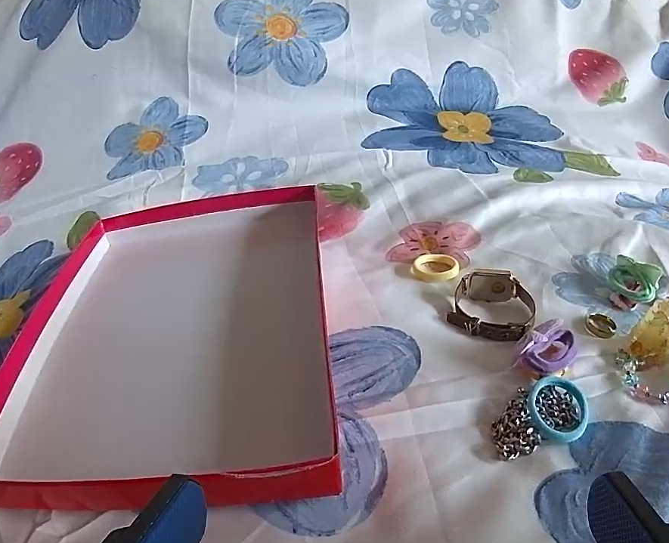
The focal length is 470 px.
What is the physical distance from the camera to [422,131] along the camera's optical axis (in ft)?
2.018

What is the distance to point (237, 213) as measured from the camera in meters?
0.420

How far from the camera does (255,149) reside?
23.13 inches

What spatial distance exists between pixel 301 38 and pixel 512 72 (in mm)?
325

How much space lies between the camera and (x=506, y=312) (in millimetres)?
303

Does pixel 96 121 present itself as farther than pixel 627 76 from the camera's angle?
No

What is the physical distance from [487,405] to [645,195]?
40.9cm

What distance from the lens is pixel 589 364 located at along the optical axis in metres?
0.244

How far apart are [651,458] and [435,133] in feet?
1.714

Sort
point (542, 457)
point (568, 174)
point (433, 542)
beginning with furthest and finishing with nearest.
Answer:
1. point (568, 174)
2. point (542, 457)
3. point (433, 542)

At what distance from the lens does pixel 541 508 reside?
166mm

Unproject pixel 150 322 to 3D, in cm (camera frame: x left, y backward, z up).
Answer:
(13.1, -31.0, -3.2)

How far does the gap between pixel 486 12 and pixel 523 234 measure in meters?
0.449

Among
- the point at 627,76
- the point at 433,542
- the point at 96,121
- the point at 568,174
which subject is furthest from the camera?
the point at 627,76

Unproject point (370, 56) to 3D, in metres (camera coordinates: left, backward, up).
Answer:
(-0.042, -0.620, 0.312)

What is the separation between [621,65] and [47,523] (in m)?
0.919

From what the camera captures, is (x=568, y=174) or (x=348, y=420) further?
(x=568, y=174)

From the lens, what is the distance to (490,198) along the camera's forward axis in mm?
448

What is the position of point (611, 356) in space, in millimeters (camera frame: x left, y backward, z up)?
(-172, -251, -49)

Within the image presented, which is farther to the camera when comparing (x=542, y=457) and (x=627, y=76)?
(x=627, y=76)

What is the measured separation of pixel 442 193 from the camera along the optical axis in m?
0.464

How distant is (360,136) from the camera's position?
23.93 inches

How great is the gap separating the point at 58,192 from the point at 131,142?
0.120 metres
